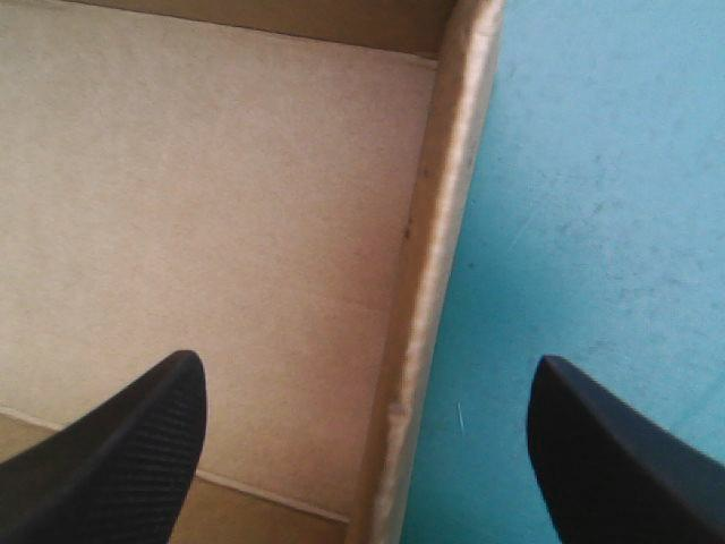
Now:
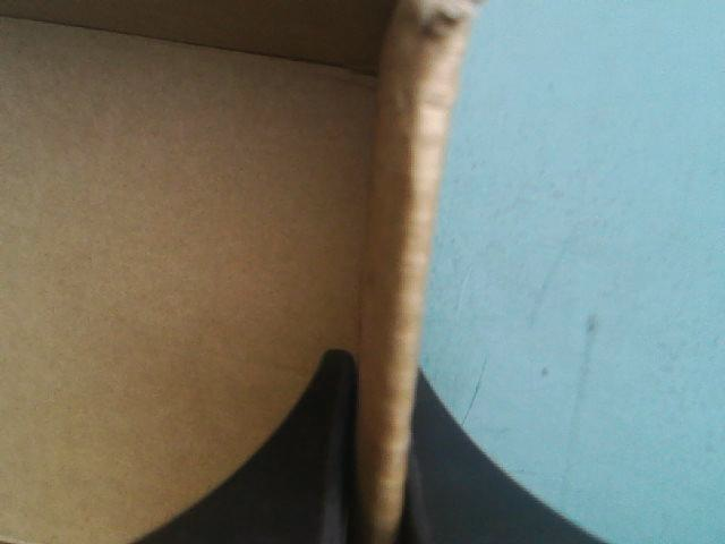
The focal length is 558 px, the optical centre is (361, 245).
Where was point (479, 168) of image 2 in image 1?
[577, 200]
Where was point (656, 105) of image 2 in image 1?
out of view
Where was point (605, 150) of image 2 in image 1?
out of view
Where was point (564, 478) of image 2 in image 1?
out of view
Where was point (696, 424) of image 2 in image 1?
out of view
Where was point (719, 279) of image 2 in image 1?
out of view
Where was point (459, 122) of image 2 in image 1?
[557, 115]
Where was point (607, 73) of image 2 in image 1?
out of view
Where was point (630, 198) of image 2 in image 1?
out of view
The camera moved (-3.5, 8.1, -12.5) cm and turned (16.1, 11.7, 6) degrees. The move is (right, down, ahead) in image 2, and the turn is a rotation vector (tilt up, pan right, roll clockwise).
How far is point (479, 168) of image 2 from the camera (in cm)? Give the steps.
In image 1: (577, 200)
Lens distortion: small
With the camera's turn undone = (577, 200) rotated by (-16.1, -11.7, -6) degrees = (458, 341)
Disparity in y = 341 - 168 = 173 px
Pixels from centre = 341 - 245 = 96 px
Depth = (focal length × move down - pixels from centre × move ahead) / disparity = (558 × 8.1 - 96 × (-12.5)) / 173 = (4519.8 - (-1200)) / 173 = 5719.8 / 173 = 33.1 cm
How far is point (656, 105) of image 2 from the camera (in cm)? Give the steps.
In image 1: out of view, so can't triangulate
Depth ≈ 34.0 cm
